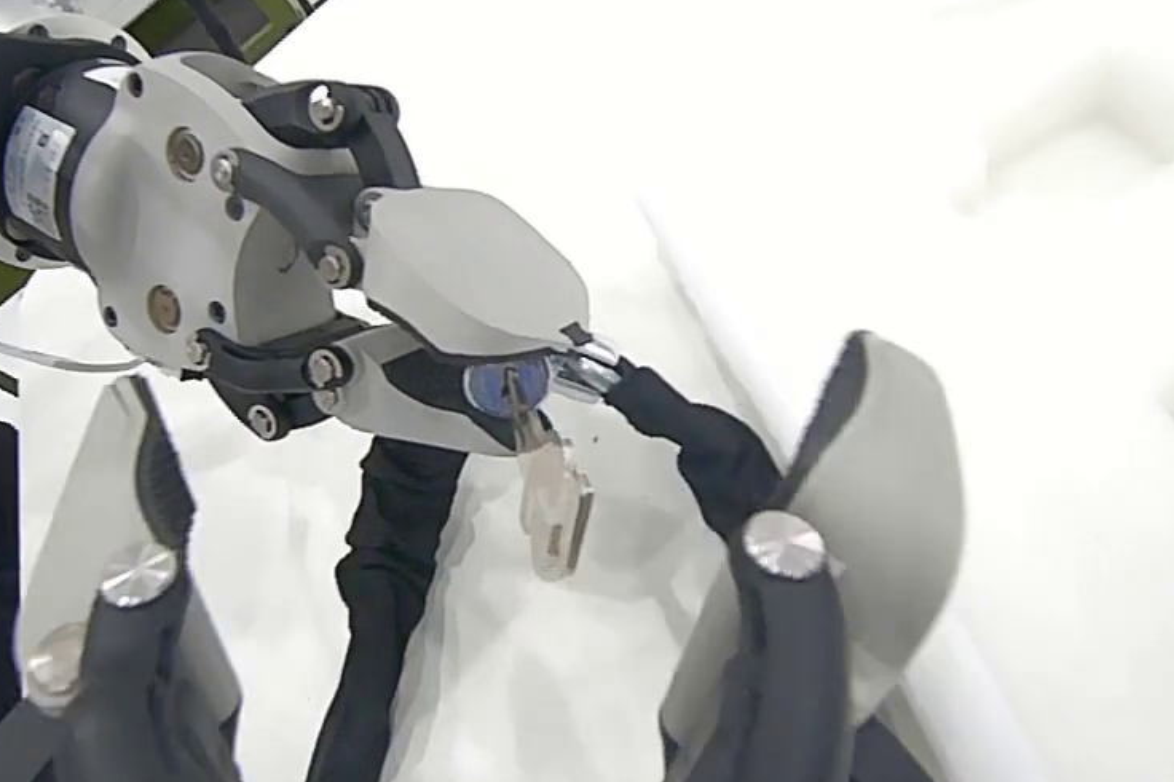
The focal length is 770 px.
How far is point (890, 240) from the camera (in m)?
0.206
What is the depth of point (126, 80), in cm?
17.4
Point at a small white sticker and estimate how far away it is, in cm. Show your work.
Location: (40, 142)
Edge pixels: (29, 224), (43, 114)
Span in the image = √((43 - 29)² + (224 - 114)²) = 111 px
True span ≈ 2.7 cm
Depth = focal length · true span / span in the image = 770 · 2.7 / 111 = 18.7 cm
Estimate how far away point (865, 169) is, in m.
0.219
